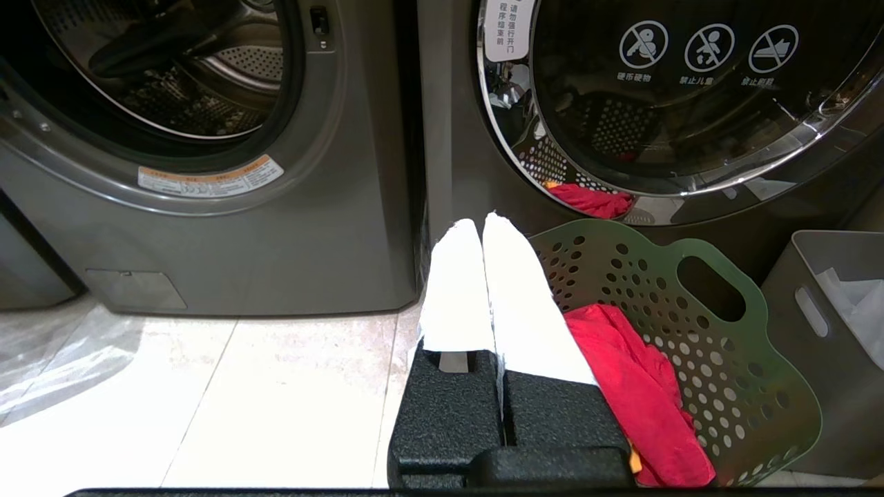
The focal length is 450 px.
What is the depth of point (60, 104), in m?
0.645
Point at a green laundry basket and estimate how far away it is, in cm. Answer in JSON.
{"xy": [747, 394], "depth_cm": 56.0}
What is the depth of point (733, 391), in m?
0.579
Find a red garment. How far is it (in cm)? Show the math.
Location: (603, 204)
Edge pixels: (554, 195), (628, 208)
Size in the image = sqrt((628 - 554)**2 + (208 - 195)**2) = 75 px
Physical size ~ 11.2 cm
Distance = focal length * physical size / size in the image = 450 * 11.2 / 75 = 67.2 cm
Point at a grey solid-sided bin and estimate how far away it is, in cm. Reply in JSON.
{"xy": [809, 330], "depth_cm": 61.9}
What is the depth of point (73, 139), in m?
0.656
